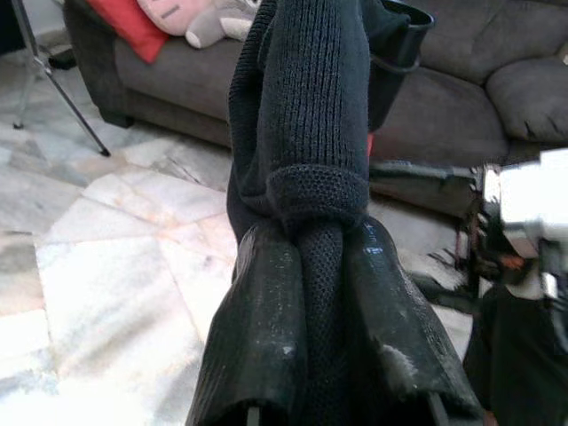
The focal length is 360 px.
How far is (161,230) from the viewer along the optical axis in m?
1.169

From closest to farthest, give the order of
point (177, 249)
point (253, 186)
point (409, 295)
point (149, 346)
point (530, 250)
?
point (409, 295) → point (253, 186) → point (530, 250) → point (149, 346) → point (177, 249)

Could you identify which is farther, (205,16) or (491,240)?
(205,16)

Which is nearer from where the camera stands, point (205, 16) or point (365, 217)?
point (365, 217)

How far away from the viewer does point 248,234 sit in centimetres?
8.8

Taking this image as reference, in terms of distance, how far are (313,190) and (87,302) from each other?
1057 millimetres

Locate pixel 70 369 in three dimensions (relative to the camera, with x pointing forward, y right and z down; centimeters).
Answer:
(82.2, -50.5, 37.0)

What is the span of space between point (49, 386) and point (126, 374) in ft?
0.524

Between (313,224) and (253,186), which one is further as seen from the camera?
(253,186)

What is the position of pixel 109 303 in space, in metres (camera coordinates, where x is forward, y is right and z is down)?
(0.955, -0.480, 0.250)

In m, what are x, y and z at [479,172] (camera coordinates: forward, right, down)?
(0.212, 0.113, -0.022)

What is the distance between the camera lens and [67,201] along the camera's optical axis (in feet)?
3.930

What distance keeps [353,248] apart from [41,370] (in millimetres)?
1006

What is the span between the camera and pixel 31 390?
30.81 inches

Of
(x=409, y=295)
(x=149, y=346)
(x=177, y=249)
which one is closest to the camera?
(x=409, y=295)

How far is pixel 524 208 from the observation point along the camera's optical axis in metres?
0.180

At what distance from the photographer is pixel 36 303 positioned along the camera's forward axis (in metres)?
0.925

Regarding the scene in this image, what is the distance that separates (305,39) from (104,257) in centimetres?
113.1

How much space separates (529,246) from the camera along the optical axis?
0.179 meters

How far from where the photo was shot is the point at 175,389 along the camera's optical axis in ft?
2.697

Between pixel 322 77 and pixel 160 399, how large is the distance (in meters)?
0.905

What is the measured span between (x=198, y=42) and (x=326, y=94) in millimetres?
1345

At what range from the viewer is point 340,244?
7.3 centimetres
